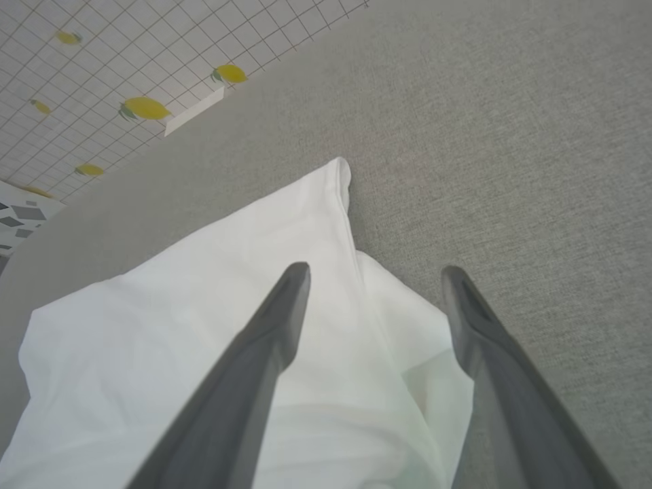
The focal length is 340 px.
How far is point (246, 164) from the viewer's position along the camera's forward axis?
0.974 feet

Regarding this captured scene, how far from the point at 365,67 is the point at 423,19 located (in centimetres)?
5.9

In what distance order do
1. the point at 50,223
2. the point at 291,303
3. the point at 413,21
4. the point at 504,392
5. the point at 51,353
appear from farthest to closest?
the point at 50,223 > the point at 51,353 > the point at 413,21 > the point at 291,303 > the point at 504,392

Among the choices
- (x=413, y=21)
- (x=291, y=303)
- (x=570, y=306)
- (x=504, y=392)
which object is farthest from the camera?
(x=413, y=21)

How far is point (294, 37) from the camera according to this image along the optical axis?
801 millimetres

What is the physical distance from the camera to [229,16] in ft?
2.484

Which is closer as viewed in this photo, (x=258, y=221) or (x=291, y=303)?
(x=291, y=303)

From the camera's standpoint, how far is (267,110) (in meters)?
0.320

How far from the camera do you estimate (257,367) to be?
0.244ft

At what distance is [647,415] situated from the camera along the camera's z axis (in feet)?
0.365

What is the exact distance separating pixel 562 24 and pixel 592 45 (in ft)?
0.092

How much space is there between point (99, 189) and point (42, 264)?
0.122m

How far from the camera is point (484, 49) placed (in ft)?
0.690

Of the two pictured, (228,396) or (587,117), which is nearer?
(228,396)

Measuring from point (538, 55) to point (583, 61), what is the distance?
1.02 inches

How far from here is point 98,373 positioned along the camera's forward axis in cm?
27.0

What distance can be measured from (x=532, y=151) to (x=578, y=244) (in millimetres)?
56

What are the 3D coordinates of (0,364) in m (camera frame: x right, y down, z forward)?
(-0.385, 0.142, 0.423)

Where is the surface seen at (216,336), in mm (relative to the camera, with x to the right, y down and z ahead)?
(-70, 60, 227)

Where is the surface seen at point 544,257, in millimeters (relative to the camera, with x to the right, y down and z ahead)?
(102, 6, 146)

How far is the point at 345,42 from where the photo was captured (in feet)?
0.993

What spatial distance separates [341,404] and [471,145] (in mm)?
159

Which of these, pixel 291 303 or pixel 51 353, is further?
pixel 51 353
